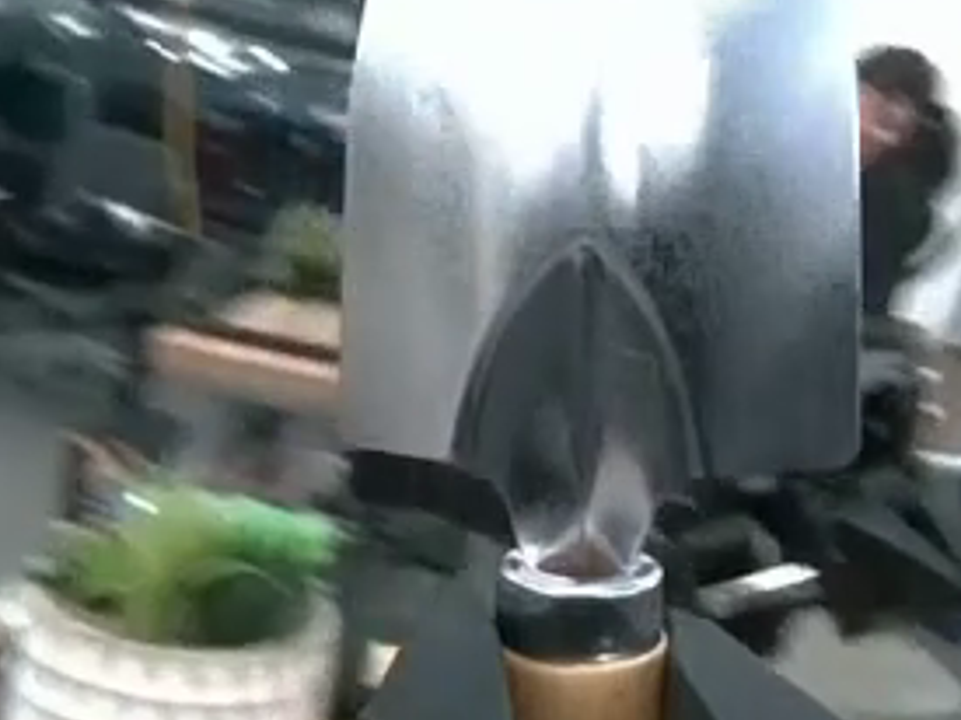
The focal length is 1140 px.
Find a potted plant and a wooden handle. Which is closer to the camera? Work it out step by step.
Potted plant: at (169, 616), depth: about 44.8 cm
Wooden handle: at (588, 707), depth: about 9.6 cm
Depths: 9.6 < 44.8
Closer: wooden handle
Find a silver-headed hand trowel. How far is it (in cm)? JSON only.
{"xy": [606, 92], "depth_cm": 9.4}
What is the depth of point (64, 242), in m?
4.489
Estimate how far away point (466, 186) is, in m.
0.097
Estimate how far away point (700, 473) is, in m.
0.100
